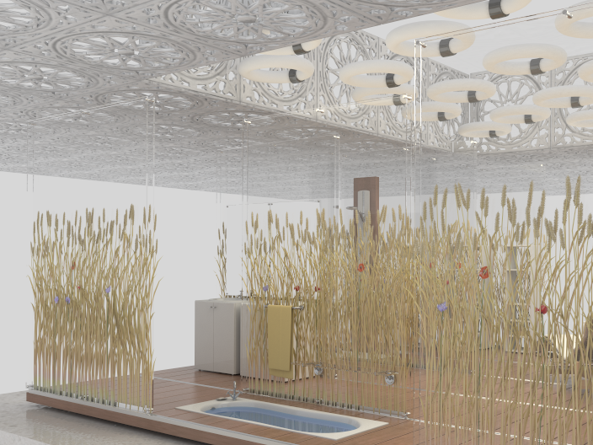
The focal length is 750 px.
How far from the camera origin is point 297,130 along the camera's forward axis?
265 inches

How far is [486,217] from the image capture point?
4222 millimetres

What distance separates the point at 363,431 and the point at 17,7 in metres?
3.71

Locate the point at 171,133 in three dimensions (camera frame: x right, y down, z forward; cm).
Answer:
(-152, -108, 912)

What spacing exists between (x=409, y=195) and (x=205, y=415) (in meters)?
2.44

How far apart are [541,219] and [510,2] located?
1.91m

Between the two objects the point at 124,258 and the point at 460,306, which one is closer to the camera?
the point at 460,306

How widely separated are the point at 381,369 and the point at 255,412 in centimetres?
116

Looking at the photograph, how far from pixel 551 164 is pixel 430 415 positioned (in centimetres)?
160

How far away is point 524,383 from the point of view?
13.2ft

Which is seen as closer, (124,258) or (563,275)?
(563,275)

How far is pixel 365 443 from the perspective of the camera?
16.8ft

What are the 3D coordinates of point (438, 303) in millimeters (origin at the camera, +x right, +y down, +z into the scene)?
(834, 479, 4388)

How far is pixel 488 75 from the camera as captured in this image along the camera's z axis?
4253 mm

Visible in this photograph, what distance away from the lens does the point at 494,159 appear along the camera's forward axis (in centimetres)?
421

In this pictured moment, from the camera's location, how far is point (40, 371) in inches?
276

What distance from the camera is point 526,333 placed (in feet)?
13.3

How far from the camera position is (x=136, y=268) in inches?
242

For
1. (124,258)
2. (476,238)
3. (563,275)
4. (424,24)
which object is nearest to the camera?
(563,275)

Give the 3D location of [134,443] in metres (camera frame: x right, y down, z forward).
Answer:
(-1.26, 1.72, 5.74)

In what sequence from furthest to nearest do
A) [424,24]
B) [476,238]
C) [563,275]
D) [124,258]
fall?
[124,258]
[424,24]
[476,238]
[563,275]

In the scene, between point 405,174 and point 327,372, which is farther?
point 327,372

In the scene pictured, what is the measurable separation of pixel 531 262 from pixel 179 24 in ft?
8.68
